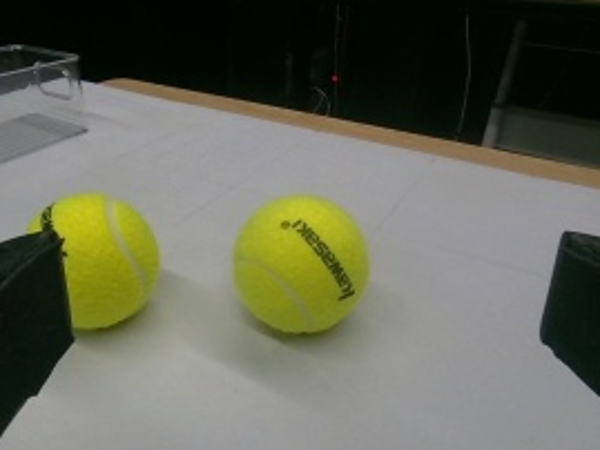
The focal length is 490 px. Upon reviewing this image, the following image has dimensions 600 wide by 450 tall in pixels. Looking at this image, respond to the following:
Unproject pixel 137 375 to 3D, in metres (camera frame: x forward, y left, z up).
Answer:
(0.212, 0.073, -0.068)

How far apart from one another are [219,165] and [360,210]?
0.131m

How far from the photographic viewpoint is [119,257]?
0.685 feet

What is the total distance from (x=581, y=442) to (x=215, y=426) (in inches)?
5.72

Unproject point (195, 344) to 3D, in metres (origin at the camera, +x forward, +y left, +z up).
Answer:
(0.230, 0.051, -0.058)

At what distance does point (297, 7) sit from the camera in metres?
1.581

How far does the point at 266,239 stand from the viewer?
21.1 cm

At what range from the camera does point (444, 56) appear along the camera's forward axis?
1565 mm

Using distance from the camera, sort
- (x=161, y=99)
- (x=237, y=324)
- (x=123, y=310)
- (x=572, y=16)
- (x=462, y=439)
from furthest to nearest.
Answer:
(x=572, y=16)
(x=161, y=99)
(x=237, y=324)
(x=123, y=310)
(x=462, y=439)

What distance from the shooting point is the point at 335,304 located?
0.705ft

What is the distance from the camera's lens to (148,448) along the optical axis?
181 mm

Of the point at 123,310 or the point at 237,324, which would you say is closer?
the point at 123,310

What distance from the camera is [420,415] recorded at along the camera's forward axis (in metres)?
0.204

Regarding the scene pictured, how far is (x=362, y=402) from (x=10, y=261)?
17.1cm

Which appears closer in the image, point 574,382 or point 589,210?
point 574,382

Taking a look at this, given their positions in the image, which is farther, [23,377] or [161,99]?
[161,99]

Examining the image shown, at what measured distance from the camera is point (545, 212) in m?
0.365

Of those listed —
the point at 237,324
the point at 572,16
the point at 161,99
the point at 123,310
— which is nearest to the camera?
the point at 123,310

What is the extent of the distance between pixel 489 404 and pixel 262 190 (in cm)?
22.3

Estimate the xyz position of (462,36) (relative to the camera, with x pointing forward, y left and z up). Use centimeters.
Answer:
(152.6, -49.4, 57.5)

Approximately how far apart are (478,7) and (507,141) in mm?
578

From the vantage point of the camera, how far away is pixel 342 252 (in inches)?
8.39

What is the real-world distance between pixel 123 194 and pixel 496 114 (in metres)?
1.447
